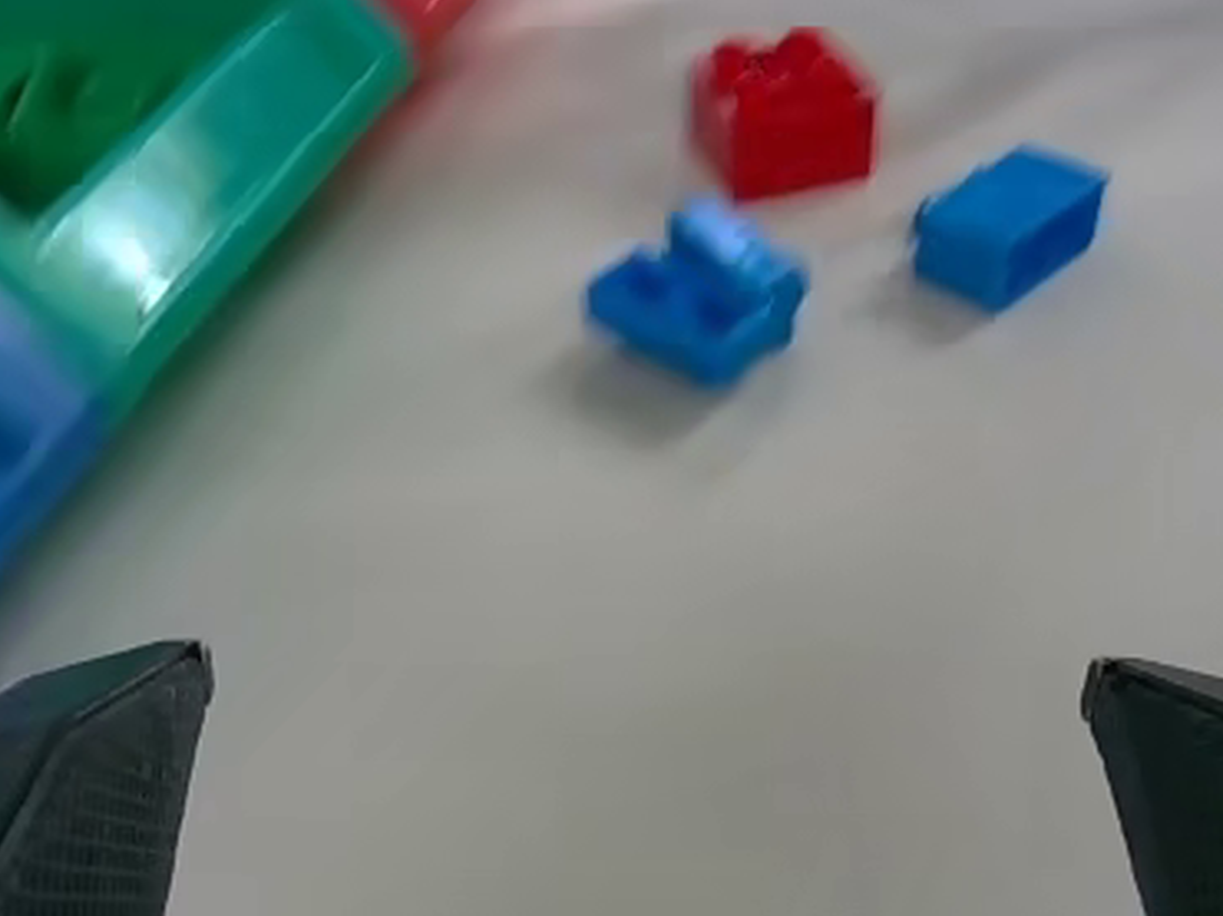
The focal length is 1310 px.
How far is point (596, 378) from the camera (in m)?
0.256
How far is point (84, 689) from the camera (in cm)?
8.3
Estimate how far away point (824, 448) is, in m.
0.236
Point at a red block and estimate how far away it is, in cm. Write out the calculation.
Location: (781, 114)
Edges: (774, 47), (796, 191)
Apparent span = √((796 - 774)² + (191 - 47)²) = 146 px
Physical span ≈ 3.2 cm
Depth = focal length · physical span / apparent span = 1310 · 3.2 / 146 = 28.7 cm
